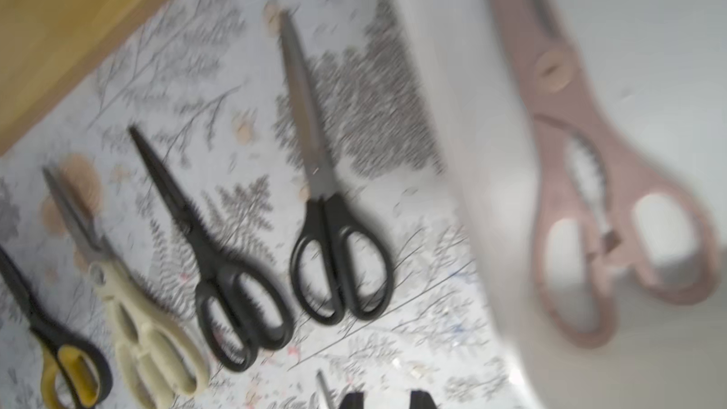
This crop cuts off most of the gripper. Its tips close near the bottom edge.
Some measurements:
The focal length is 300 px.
### How far ahead of your fingertips is the pale pink scissors seen at [544, 60], counting only the way the gripper faces (mm)?
Roughly 92 mm.

### Test item: indicate whether the pale pink scissors seen at [544, 60] is located left or right of the gripper.
Right.

### Right or left: which way to slide the gripper toward the cream scissors seen at [153, 347]?
Left.

### how far is the black scissors seen at [220, 287] away from the gripper tips
Measure in mm.
Roughly 161 mm.

### Would the cream scissors seen at [153, 347] remain out ahead of the end effector after it moves 51 mm forward? Return a boolean.
True

